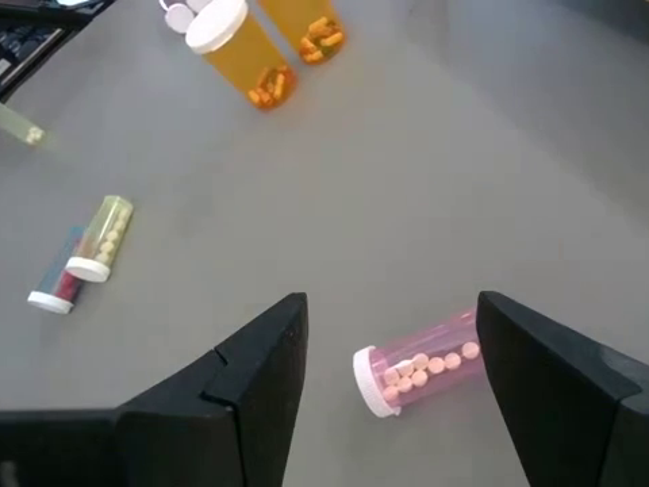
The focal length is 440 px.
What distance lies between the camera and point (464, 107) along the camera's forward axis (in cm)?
23.2

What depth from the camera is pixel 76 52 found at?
629mm

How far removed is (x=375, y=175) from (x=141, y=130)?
0.902 ft

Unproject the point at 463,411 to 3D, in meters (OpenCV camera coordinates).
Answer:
(0.054, 0.066, 0.167)

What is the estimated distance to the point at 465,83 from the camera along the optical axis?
239 millimetres

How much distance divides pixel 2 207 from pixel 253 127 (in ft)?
1.188

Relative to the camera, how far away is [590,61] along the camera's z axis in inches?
7.98

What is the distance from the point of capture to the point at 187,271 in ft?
0.967

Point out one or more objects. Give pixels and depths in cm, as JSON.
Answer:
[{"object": "pink pill bottle", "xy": [414, 365], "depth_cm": 16.8}]

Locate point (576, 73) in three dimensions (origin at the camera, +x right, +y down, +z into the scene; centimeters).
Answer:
(12.4, -8.4, 20.4)

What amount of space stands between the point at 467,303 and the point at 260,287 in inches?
4.70

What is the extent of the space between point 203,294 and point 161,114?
0.716ft

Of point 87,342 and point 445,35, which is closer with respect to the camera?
point 445,35

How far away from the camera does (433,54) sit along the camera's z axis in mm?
263

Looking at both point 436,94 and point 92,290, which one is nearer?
point 436,94

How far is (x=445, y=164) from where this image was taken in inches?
8.76

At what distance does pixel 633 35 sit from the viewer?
0.196 m

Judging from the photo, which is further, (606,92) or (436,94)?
(436,94)
